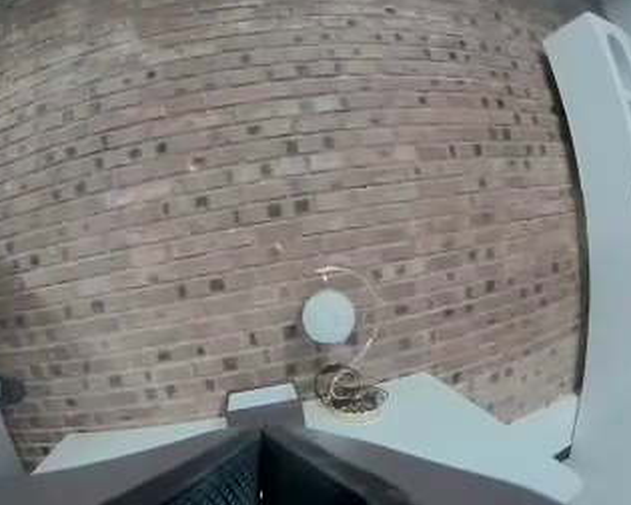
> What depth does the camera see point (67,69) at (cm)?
69 cm
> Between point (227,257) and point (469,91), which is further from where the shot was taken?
Point (469,91)
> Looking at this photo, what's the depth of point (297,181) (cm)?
86 cm
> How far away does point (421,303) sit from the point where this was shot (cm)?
95 cm
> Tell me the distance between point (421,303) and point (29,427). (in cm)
140 cm
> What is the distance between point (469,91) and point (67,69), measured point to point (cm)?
136 cm
